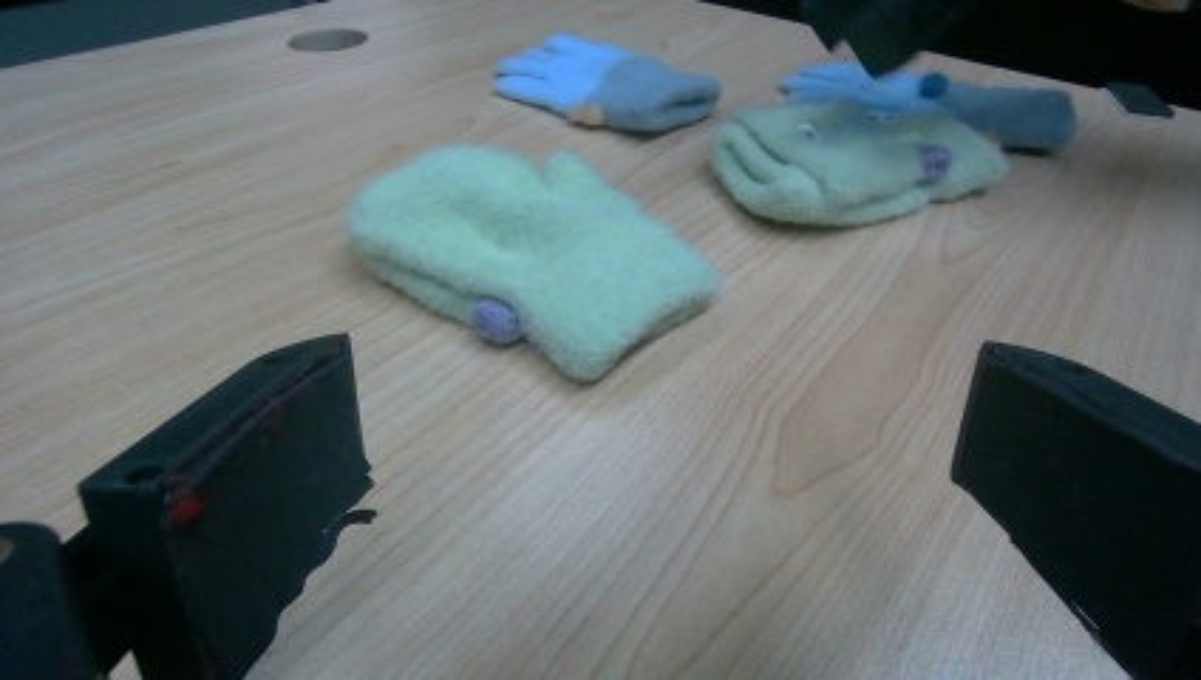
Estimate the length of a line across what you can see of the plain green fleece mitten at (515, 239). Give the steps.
True span ≈ 11.0 cm
Edges: (386, 175), (680, 322)
Span in pixels = √((680 - 386)² + (322 - 175)²) = 329 px
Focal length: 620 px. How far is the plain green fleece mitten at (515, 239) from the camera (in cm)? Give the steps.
Distance = focal length × true span / span in pixels = 620 × 11.0 / 329 = 20.7 cm
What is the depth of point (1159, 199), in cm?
25.9
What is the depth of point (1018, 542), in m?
0.080
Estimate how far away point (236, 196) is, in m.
0.247
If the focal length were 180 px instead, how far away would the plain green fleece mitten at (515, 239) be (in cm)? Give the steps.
Distance = focal length × true span / span in pixels = 180 × 11.0 / 329 = 6.0 cm
